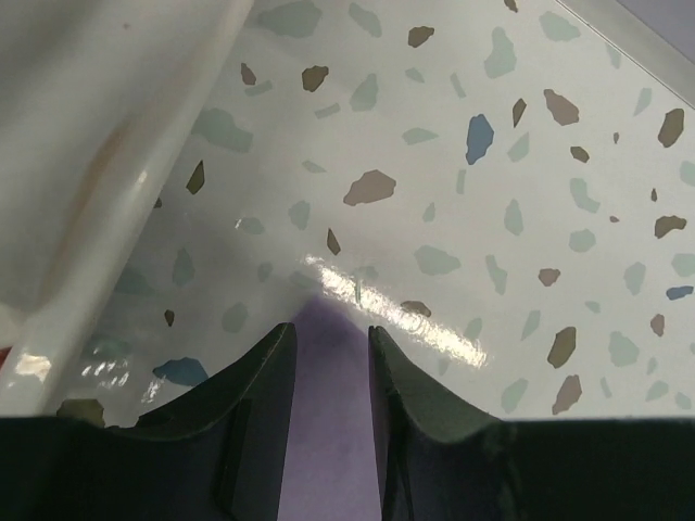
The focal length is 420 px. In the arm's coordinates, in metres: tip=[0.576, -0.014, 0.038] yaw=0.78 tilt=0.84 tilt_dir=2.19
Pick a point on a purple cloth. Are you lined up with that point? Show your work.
Purple cloth: at (329, 478)
Going straight down, the gripper lands at: (322, 323)
Gap right in the picture ≈ 0.003 m
Gap up in the picture ≈ -0.065 m
Picture right, in the arm's axes = (cos(yaw), sin(yaw)) = (cos(0.78), sin(0.78)) = (0.711, 0.703)
Picture up, in the arm's axes = (-sin(yaw), cos(yaw)) = (-0.703, 0.711)
Move = gap right · picture right + gap up · picture up = 0.003 · (0.711, 0.703) + (-0.065) · (-0.703, 0.711) = (0.048, -0.044) m
New position = tip + move = (0.576, -0.014) + (0.048, -0.044) = (0.624, -0.058) m
Length of the move = √(0.048² + (-0.044)²) = 0.065 m
Lined up (within 0.02 m)? 0.065 ≥ 0.02, so no
